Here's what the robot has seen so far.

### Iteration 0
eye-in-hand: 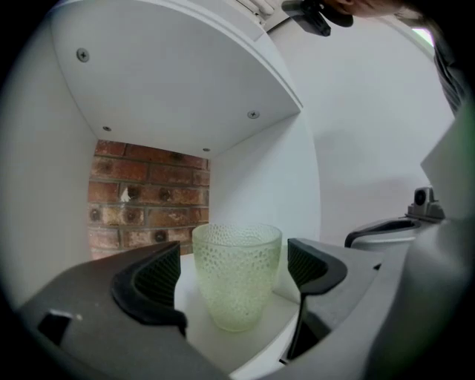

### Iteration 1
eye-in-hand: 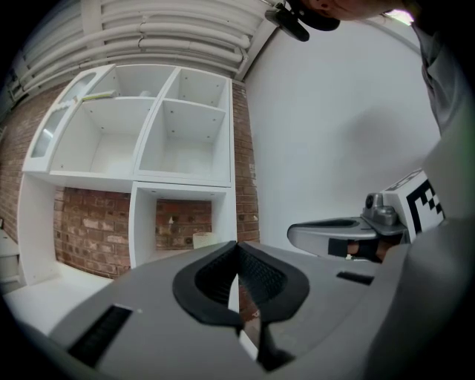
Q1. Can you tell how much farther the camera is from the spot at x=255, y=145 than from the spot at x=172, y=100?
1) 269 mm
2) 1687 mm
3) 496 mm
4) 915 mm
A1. 3)

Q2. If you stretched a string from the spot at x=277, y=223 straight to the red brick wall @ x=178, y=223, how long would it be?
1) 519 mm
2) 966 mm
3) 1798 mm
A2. 1)

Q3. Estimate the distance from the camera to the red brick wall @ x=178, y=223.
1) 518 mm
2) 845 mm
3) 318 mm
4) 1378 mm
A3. 1)

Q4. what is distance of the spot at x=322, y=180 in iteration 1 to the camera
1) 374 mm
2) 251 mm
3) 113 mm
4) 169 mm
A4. 1)

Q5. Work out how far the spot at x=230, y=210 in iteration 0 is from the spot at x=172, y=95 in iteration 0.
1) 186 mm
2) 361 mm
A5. 1)

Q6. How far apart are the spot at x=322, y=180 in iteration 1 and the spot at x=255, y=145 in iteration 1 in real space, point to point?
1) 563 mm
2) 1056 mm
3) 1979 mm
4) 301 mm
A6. 1)

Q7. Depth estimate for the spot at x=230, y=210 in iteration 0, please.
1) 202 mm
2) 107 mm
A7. 1)

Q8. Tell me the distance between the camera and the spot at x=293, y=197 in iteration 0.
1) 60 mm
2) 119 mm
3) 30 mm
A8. 2)

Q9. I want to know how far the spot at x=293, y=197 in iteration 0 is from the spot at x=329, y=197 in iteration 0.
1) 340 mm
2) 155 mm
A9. 1)

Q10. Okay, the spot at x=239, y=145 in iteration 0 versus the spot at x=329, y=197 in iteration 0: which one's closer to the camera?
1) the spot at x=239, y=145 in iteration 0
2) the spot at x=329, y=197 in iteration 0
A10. 1)

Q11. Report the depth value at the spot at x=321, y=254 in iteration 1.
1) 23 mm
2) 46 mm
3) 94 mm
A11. 3)

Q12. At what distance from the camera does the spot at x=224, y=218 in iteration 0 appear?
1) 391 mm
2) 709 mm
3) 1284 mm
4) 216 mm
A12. 4)

